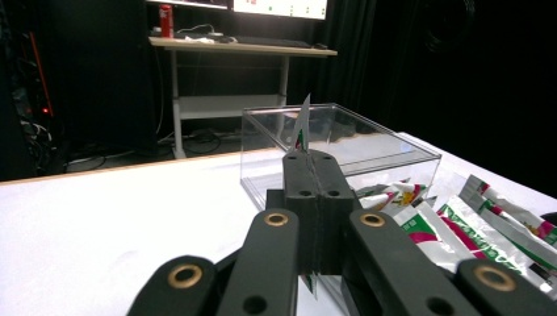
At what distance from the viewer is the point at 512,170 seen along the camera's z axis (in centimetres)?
113.3

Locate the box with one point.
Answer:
(394,149)

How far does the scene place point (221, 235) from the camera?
0.32 meters

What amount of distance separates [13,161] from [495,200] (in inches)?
58.53

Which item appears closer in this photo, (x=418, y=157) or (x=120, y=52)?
(x=418, y=157)

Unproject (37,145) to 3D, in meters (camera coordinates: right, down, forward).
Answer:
(-1.121, -0.060, 1.313)

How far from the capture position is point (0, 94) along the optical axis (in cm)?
103.0

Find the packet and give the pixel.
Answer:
[302, 123]

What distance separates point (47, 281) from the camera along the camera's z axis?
0.25m

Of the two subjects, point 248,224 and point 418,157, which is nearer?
point 418,157

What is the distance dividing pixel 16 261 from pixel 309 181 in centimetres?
31.8

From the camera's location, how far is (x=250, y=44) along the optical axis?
152.0 centimetres

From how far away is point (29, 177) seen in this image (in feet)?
3.83

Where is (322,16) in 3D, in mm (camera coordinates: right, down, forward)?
(291, -941, 1887)

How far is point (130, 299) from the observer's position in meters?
0.24

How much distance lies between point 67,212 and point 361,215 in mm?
372

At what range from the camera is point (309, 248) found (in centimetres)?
8.2

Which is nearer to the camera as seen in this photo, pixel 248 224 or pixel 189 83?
pixel 248 224

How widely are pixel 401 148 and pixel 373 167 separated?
0.312ft
